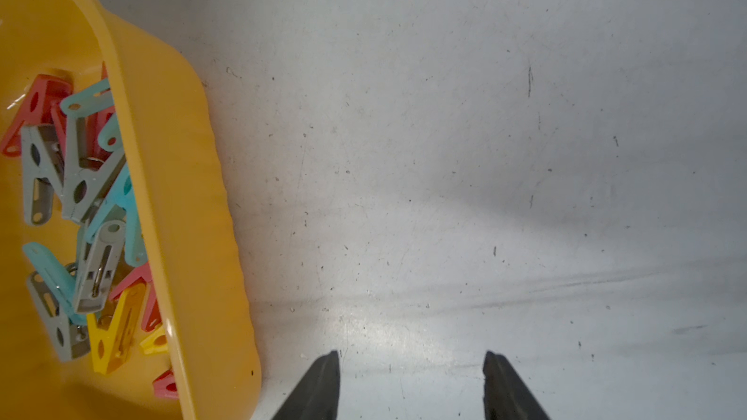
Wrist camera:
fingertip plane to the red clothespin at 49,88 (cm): 12
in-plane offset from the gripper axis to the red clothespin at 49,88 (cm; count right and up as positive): (-21, 6)
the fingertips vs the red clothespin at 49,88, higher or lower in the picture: lower
